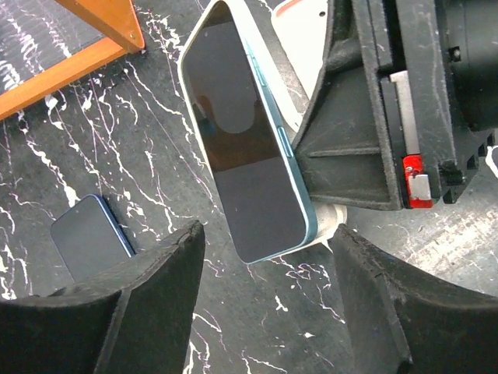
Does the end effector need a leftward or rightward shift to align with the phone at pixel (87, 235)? Left
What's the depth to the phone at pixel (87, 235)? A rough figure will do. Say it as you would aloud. Three hundred thirty-four millimetres
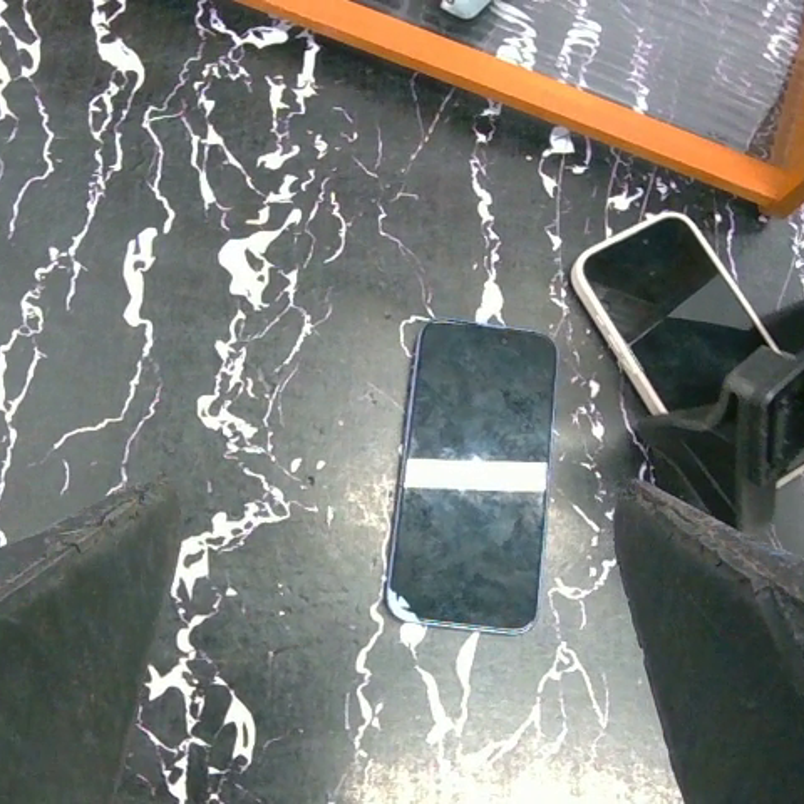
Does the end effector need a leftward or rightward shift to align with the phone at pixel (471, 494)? Right
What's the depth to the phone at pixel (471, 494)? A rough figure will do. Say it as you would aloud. Three hundred forty-six millimetres
